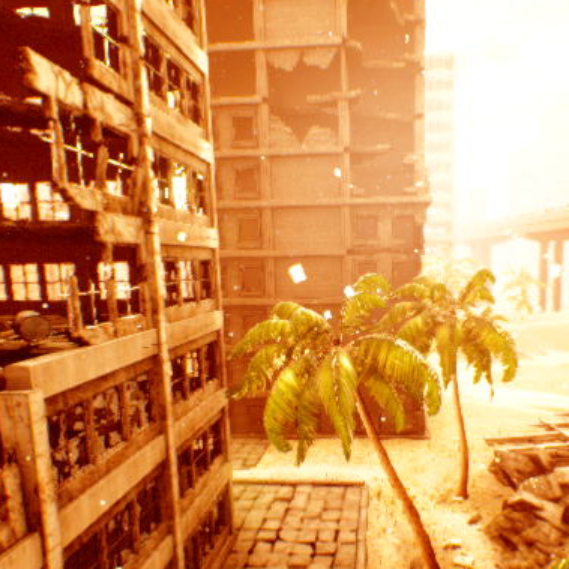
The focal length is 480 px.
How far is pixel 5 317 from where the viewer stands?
1931 cm

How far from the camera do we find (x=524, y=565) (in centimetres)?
1519

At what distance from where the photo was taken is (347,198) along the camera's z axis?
99.7 feet

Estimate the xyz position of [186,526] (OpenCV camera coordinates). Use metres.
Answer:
(-2.97, 7.57, 14.89)

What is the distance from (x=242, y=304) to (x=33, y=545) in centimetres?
2363

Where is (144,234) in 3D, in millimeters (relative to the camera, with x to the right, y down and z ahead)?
(-3598, -1241, 13687)

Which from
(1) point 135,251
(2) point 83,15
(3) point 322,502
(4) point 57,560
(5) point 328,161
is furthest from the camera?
(5) point 328,161

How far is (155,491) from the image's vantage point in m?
14.1

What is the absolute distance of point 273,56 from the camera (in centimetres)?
3134

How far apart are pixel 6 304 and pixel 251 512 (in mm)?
13188

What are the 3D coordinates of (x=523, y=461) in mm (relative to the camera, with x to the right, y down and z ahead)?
(12759, 9457, 23337)

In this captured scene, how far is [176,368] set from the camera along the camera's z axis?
1915cm

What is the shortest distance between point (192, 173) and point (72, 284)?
29.4 ft

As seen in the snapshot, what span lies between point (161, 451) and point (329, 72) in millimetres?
28983

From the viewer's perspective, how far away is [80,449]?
40.6 feet

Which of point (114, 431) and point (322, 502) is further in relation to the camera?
point (322, 502)

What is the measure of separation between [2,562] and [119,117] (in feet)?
31.9

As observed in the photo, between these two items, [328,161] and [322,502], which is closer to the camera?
[322,502]

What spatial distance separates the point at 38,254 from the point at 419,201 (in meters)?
20.4

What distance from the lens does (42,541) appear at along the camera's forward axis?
9.01m

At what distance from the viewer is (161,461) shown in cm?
1353

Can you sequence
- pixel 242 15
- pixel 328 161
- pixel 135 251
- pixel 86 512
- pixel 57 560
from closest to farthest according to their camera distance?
pixel 57 560, pixel 86 512, pixel 135 251, pixel 328 161, pixel 242 15

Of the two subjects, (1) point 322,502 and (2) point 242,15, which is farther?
(2) point 242,15
